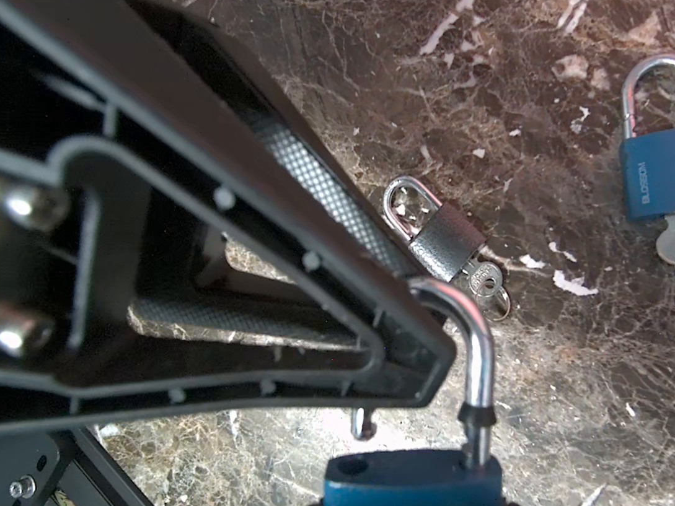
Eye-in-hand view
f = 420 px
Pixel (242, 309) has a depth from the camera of 10.9 cm.
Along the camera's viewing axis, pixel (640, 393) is 16.9 cm out.
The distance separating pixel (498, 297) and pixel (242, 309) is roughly 14.0 cm.
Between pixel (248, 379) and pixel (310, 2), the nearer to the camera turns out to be pixel (248, 379).
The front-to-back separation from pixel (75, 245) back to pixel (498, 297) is 12.9 cm.
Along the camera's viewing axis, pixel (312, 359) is 8.0 cm out.
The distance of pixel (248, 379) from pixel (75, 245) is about 3.3 cm.
